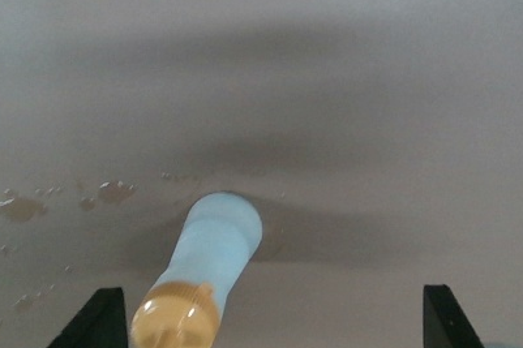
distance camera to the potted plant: not found
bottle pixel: (202, 278)
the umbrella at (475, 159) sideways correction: umbrella not found
